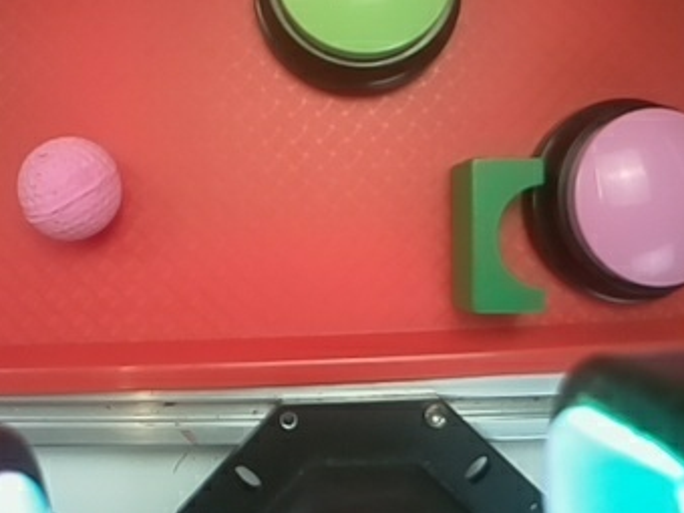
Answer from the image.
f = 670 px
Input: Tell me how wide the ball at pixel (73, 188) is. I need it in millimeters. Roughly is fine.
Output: My estimate is 41 mm.
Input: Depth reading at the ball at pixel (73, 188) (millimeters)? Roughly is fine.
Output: It's 262 mm away.
